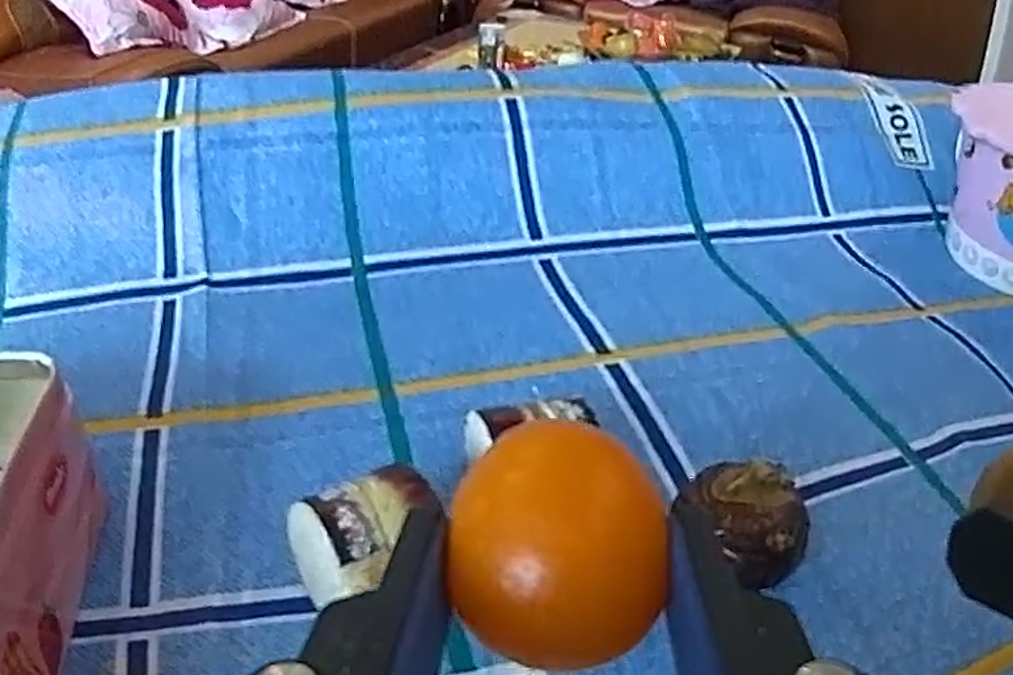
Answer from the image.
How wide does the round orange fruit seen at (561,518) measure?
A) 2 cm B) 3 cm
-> B)
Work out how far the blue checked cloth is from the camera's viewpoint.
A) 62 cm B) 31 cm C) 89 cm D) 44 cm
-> B)
